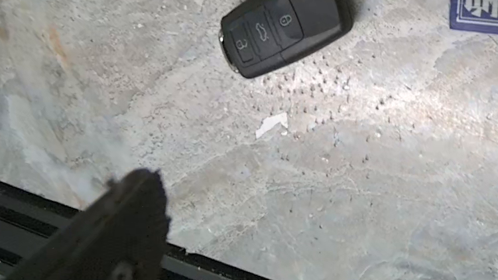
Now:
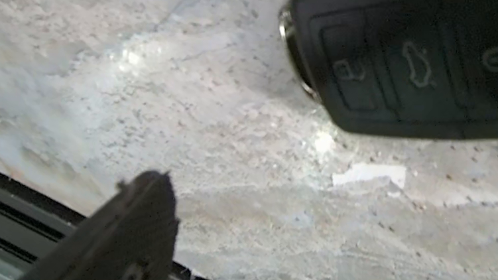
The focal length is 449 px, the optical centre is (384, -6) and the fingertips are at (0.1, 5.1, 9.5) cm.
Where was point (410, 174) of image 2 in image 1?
[288, 116]
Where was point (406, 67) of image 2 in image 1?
[258, 34]
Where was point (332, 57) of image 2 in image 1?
[235, 39]
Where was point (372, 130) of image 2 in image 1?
[254, 72]
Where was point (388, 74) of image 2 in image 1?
[253, 39]
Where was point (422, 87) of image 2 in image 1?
[265, 41]
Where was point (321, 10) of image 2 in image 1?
[230, 26]
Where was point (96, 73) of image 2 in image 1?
[141, 105]
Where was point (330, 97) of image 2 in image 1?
[237, 60]
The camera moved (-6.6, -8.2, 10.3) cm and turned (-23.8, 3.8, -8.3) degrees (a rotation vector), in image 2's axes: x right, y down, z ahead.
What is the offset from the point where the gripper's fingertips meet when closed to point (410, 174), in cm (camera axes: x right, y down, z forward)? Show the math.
Match in image 1: (288, 116)
Lens distortion: small
With the camera's turn undone = (288, 116) rotated by (23.8, -3.8, 8.3) degrees = (255, -90)
Shift in y = -90 - 174 = -264 px
Pixels from centre = -90 - (-6) = -84 px
Depth = (focal length * move down - pixels from centre * move ahead) / shift = (449 * (-8.2) - (-84) * 10.3) / (-264) = (-3681.8 - (-865.2)) / (-264) = -2816.6 / (-264) = 10.7 cm
Right of the camera ≈ 0.6 cm
Down from the camera ≈ 4.0 cm
Offset = (right, down, depth) - fingertips = (0.6, 4.0, 10.7) - (0.1, 5.1, 9.5) = (0.5, -1.1, 1.2) cm
Between the fingers? no
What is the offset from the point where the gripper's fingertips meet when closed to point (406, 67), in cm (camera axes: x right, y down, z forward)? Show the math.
Match in image 1: (258, 34)
Lens distortion: small
With the camera's turn undone = (258, 34) rotated by (23.8, -3.8, 8.3) degrees = (226, -182)
Shift in y = -182 - 67 = -249 px
Pixels from centre = -182 - (-6) = -176 px
Depth = (focal length * move down - pixels from centre * move ahead) / shift = (449 * (-8.2) - (-176) * 10.3) / (-249) = (-3681.8 - (-1812.8)) / (-249) = -1869 / (-249) = 7.5 cm
Right of the camera = (x - centre x) * depth / focal length = (406 - 384) * 7.5 / 449 = 0.4 cm
Down from the camera = (y - centre y) * depth / focal length = (67 - (-6)) * 7.5 / 449 = 1.2 cm
Offset = (right, down, depth) - fingertips = (0.4, 1.2, 7.5) - (0.1, 5.1, 9.5) = (0.3, -3.9, -2.0) cm
Between the fingers? no
